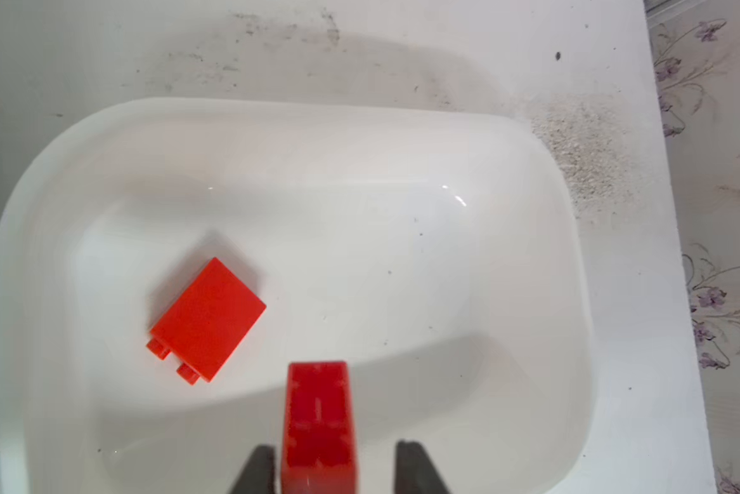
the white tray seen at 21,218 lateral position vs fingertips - left by 86 mm
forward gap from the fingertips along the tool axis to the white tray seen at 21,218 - 41 mm
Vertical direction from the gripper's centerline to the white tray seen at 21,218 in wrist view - up
